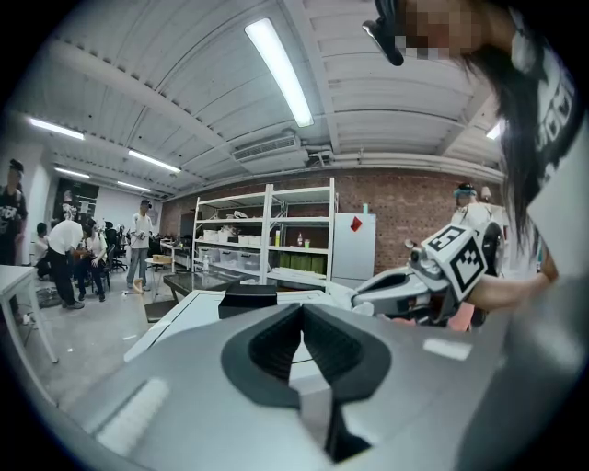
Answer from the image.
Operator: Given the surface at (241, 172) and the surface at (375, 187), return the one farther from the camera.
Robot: the surface at (241, 172)
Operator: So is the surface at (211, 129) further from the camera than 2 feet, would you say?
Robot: yes
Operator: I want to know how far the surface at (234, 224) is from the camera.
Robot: 9.2 feet
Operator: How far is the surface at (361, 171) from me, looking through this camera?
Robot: 7.6 feet
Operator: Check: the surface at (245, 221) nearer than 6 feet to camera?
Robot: no
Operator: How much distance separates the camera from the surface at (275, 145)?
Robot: 6.8 feet
